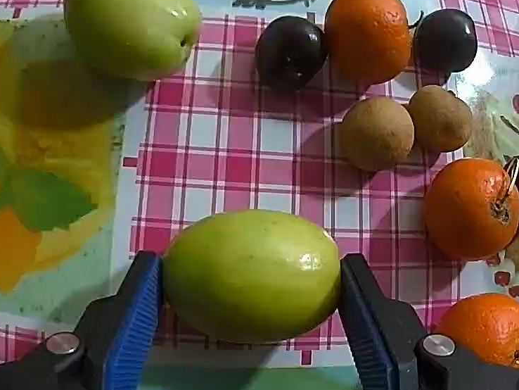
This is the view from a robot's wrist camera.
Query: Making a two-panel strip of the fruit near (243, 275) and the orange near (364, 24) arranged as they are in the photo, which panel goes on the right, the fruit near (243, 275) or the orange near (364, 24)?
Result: The orange
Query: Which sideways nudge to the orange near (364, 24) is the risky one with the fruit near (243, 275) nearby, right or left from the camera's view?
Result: Left
